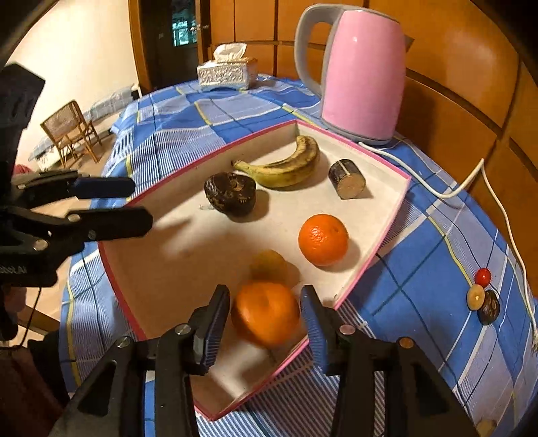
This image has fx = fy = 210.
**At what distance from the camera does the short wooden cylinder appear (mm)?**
189 mm.

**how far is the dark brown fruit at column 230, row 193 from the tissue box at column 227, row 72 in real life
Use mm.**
539 mm.

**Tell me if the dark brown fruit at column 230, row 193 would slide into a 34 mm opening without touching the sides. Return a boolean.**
False

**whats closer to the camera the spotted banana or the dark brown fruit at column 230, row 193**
The dark brown fruit.

